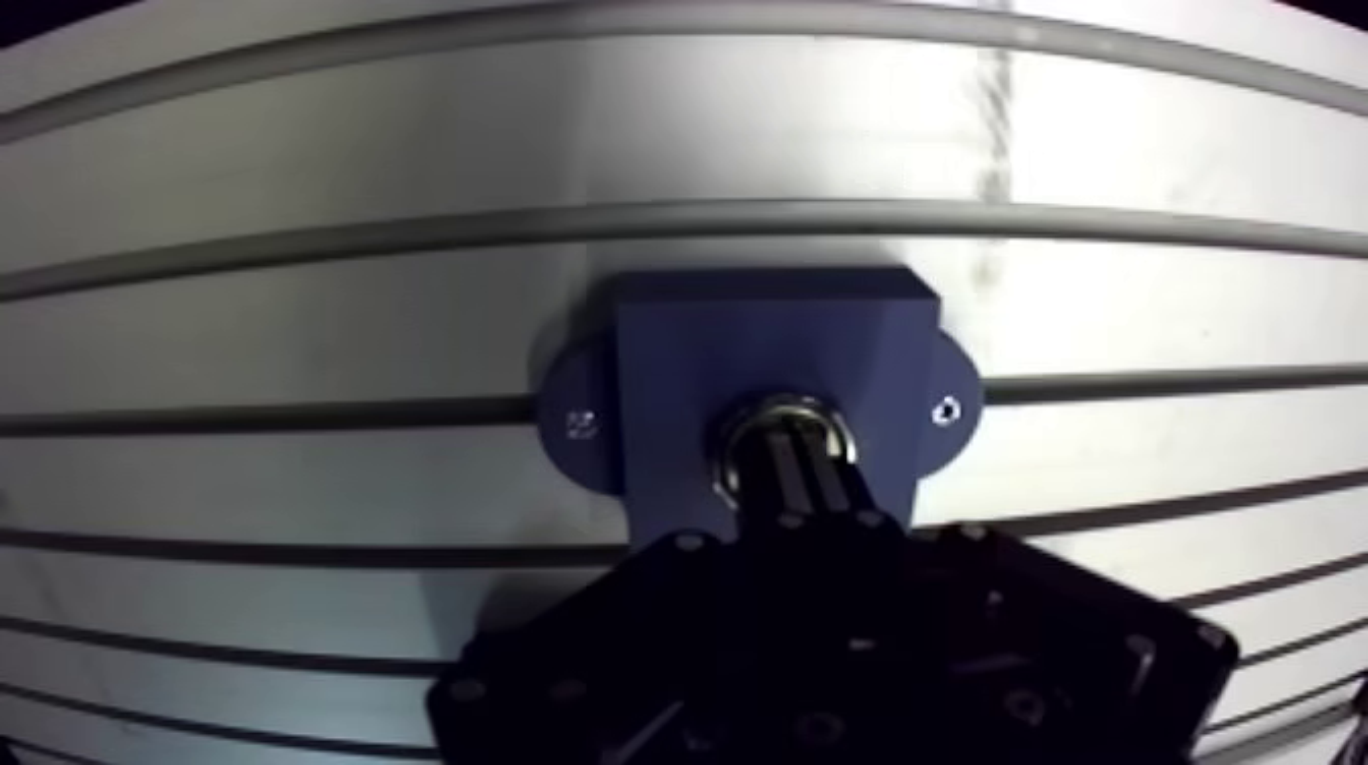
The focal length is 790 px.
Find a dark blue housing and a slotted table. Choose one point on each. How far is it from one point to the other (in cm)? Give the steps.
Dark blue housing: pixel (672, 346), depth ≈ 17.6 cm
Slotted table: pixel (1141, 165), depth ≈ 17.9 cm
Offset across the image ≈ 14.0 cm
Depth offset = 17.9 - 17.6 = 0.3 cm
Total distance = √(offset across the image² + depth offset²) = √(14.0² + 0.3²) = 14.0 cm
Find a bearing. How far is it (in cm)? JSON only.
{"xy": [760, 414], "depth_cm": 17.7}
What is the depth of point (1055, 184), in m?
0.18
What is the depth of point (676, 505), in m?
0.19
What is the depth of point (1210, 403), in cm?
21.2
